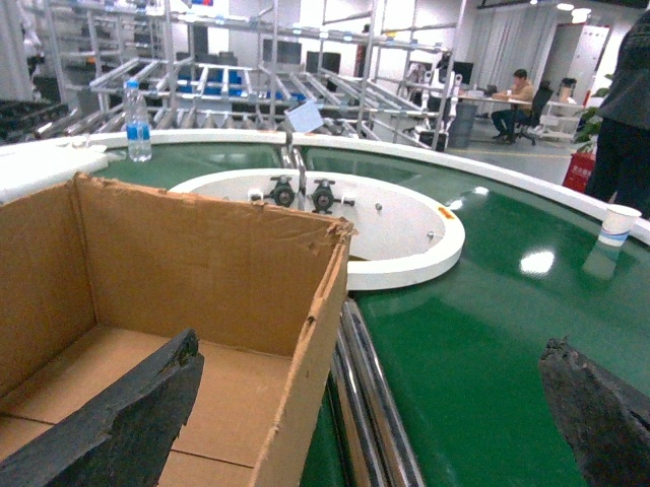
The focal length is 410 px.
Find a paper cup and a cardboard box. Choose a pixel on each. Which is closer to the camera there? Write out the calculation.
Paper cup: pixel (620, 220), depth ≈ 93.5 cm
Cardboard box: pixel (114, 266), depth ≈ 47.1 cm
Depths: 47.1 < 93.5
Closer to the camera: cardboard box
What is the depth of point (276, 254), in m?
0.427
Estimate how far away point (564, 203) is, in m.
1.177
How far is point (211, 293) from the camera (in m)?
0.464
